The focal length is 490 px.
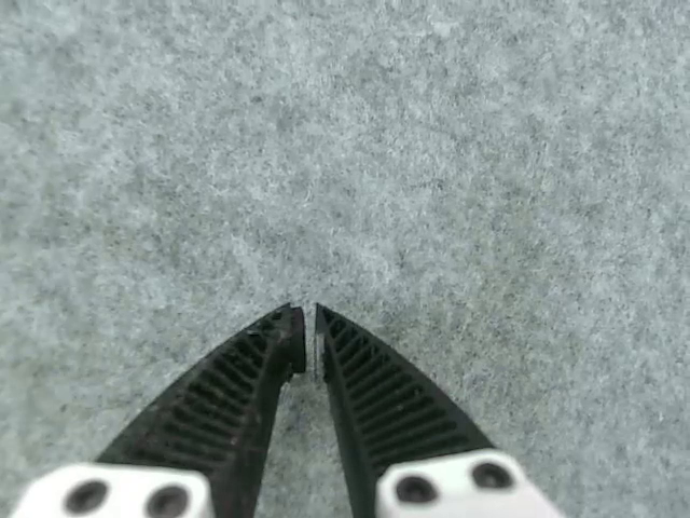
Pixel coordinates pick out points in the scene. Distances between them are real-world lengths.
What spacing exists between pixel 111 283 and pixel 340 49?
0.320 ft

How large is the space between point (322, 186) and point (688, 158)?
0.460 ft

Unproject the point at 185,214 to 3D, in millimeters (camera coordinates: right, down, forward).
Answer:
(-44, -11, 140)

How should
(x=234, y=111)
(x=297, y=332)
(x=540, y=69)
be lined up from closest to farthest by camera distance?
(x=297, y=332) < (x=234, y=111) < (x=540, y=69)

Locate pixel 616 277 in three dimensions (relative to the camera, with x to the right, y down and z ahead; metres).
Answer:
(0.096, 0.008, 0.170)

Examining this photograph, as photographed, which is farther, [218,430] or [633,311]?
[633,311]

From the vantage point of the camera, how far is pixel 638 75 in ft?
0.592

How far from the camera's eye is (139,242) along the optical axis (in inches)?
5.36

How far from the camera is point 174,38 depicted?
14.3 cm

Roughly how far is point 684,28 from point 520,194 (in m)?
0.103

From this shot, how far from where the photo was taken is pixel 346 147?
0.499 feet

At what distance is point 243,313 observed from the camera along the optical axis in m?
0.141

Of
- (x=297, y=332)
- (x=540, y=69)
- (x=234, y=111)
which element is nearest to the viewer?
(x=297, y=332)

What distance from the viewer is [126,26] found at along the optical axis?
0.141 m

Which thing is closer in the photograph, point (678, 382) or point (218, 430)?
point (218, 430)

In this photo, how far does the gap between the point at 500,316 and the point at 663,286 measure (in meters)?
0.065

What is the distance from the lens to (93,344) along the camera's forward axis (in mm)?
131

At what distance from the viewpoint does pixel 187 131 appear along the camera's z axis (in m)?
0.142

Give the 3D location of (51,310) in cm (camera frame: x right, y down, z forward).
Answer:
(-7.6, 1.5, 13.0)

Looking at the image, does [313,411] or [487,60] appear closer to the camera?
[313,411]

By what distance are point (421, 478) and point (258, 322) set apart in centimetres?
5.7

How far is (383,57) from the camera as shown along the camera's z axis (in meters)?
0.158

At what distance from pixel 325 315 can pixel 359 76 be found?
0.256 feet
